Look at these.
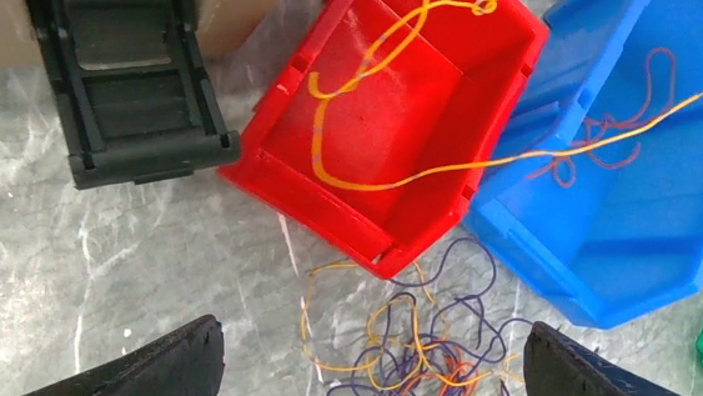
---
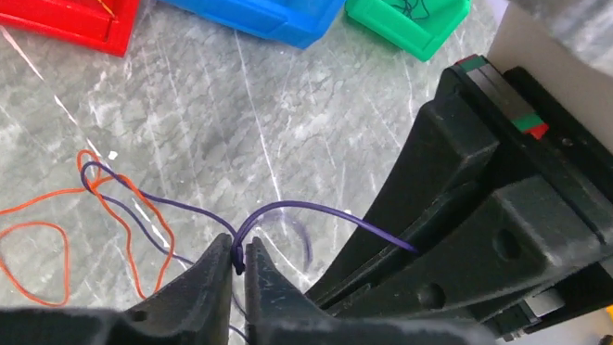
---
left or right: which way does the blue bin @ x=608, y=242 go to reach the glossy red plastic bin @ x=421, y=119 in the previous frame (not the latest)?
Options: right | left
left

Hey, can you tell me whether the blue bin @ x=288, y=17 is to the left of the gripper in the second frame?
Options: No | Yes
No

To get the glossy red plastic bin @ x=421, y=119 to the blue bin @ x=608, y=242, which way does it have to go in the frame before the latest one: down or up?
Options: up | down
down

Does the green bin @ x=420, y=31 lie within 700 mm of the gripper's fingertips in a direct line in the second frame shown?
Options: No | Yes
Yes

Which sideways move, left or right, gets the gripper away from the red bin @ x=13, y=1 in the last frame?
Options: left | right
right

